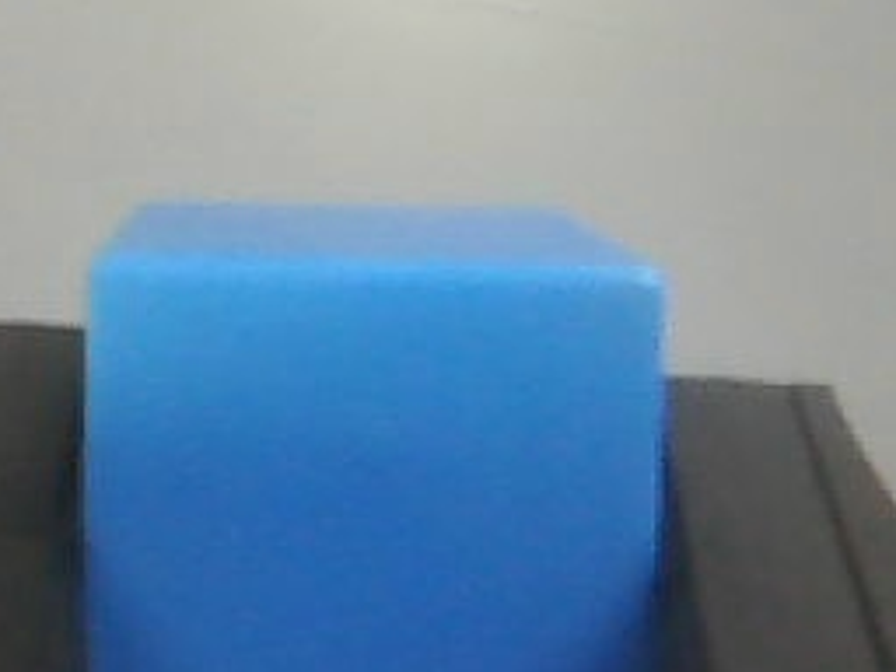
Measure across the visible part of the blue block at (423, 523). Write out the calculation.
Physical size: about 3.8 cm
Opposite edges: (89, 523), (659, 523)
Apparent size = 659 - 89 = 570 px
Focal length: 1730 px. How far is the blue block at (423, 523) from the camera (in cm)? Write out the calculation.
Distance = focal length * physical size / apparent size = 1730 * 3.8 / 570 = 11.5 cm
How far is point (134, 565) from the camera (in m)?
0.110
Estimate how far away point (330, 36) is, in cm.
165.5
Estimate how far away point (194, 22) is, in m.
1.634
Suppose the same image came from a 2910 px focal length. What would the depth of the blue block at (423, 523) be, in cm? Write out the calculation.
Distance = focal length * physical size / apparent size = 2910 * 3.8 / 570 = 19.4 cm
